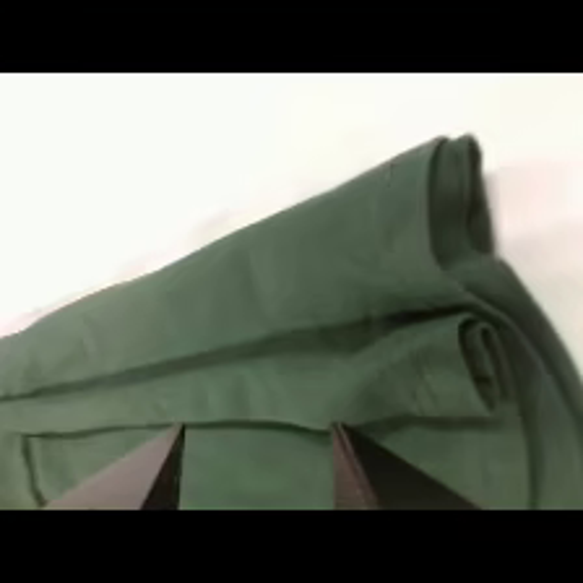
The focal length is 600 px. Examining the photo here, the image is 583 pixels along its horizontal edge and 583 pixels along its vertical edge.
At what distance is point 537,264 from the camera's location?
0.526ft

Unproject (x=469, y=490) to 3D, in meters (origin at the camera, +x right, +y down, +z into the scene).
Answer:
(0.069, 0.053, 0.189)

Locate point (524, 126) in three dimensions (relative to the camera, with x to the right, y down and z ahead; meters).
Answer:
(0.070, -0.051, 0.156)

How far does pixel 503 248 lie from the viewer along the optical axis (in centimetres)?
16.6

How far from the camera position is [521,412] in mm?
173

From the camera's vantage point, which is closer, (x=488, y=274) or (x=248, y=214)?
(x=488, y=274)

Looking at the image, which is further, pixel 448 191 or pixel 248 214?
pixel 248 214

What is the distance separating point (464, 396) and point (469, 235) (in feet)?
0.157

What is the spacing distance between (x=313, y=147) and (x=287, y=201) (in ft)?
0.079

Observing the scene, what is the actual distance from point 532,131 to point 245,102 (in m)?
0.114

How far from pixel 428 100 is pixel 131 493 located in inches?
5.35

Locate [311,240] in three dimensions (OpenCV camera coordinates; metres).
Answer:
(0.020, -0.028, 0.203)

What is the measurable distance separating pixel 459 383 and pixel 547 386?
2.4cm

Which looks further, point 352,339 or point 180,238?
point 180,238

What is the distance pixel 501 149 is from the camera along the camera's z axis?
160mm

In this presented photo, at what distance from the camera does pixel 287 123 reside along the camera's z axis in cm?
21.7

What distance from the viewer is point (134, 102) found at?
293 mm

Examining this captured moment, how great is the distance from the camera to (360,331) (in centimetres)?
20.4

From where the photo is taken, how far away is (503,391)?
0.173 m

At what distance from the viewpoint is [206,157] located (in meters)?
0.257
